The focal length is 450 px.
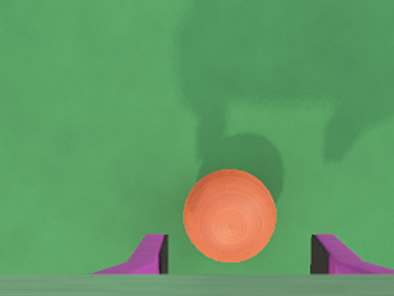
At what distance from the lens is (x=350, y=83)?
19.0 centimetres

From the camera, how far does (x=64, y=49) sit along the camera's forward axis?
0.636ft

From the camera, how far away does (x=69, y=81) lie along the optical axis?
7.67 inches

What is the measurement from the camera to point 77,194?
0.198 meters

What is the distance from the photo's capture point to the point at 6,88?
0.196 m

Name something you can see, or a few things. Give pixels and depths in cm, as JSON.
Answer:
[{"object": "ball", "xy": [229, 215], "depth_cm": 16.0}]

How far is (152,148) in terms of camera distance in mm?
196
